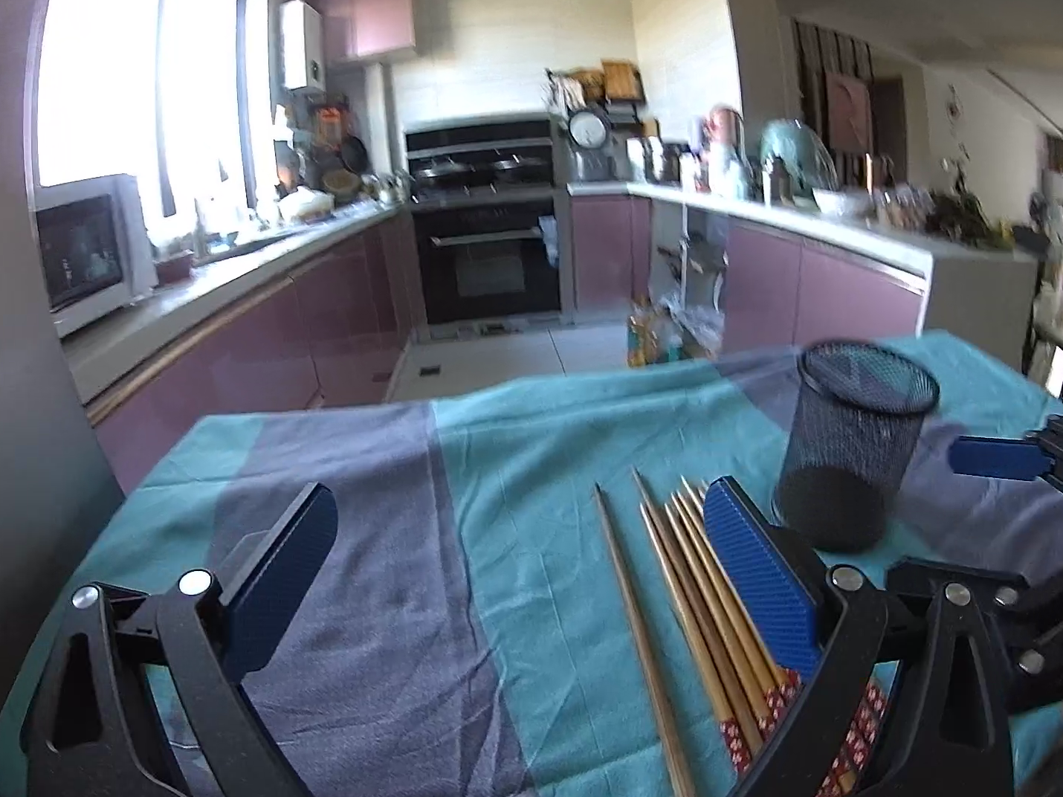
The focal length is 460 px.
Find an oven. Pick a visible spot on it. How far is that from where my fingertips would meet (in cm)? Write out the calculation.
Where the fingertips would meet: at (517, 476), depth ~ 13.1 cm
Oven: at (493, 262), depth ~ 241.8 cm
Ahead = object depth - fingertip depth = 241.8 - 13.1 = 228.7 cm
Right of the fingertips ~ -13.6 cm
Down from the fingertips ~ -53.8 cm
Straight-line distance = sqrt(ahead**2 + right**2 + down**2) = sqrt(228.7**2 + (-13.6)**2 + (-53.8)**2) = 235.3 cm
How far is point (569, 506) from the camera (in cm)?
26.8
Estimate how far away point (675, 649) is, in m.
0.168
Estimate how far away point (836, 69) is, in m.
2.440
